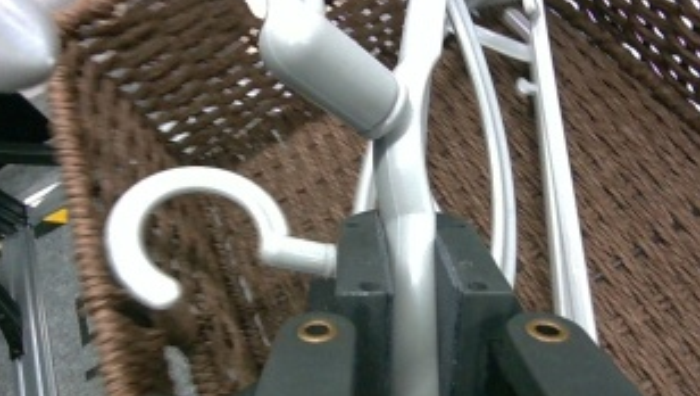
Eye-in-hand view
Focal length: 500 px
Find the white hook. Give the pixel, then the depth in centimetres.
[126, 231], 17 cm

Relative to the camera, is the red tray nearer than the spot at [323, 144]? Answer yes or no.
can't see any red tray

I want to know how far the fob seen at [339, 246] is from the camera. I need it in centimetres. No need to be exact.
no fob in this image

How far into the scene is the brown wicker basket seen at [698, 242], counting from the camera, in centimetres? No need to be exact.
22 cm

